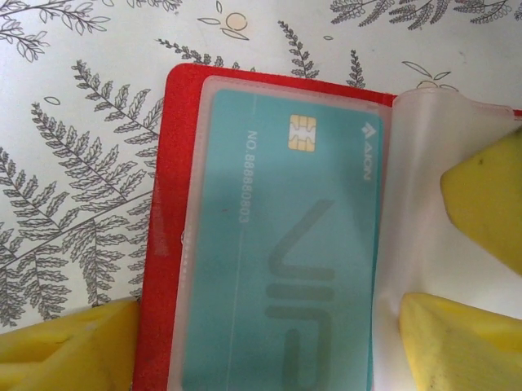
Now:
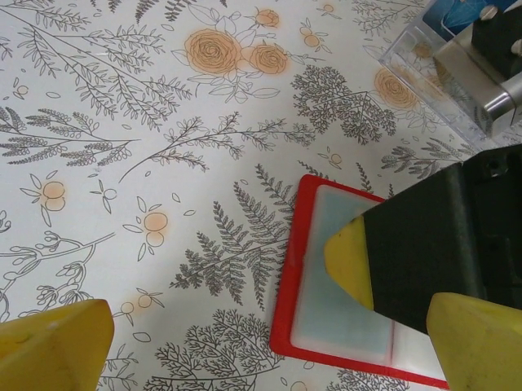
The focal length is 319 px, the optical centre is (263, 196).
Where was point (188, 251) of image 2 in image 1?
out of view
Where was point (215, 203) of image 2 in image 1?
[0, 151]
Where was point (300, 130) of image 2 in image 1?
out of view
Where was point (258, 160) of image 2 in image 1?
[77, 55]
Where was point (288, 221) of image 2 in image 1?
[146, 158]
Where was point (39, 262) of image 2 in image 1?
out of view
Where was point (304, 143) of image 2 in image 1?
[169, 4]
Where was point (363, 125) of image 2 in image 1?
out of view
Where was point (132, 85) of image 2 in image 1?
out of view
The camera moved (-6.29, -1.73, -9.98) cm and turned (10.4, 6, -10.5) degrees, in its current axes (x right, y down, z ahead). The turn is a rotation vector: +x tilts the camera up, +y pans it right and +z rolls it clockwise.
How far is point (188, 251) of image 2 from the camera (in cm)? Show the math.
In image 1: out of view, so can't triangulate
Depth ~ 18.1 cm
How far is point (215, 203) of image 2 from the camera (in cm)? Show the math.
In image 1: (0, 151)
Lens distortion: small
Without the rotation = (0, 151) rotated by (-10.4, -6, 10.5) degrees = (-45, 154)
Disparity in x = -45 - 215 = -260 px
Pixels from centre = -45 - 263 = -308 px
Depth = (focal length * move right - pixels from centre * move ahead) / disparity = (319 * (-6.29) - (-308) * (-9.98)) / (-260) = (-2006.51 - 3073.84) / (-260) = -5080.35 / (-260) = 19.5 cm
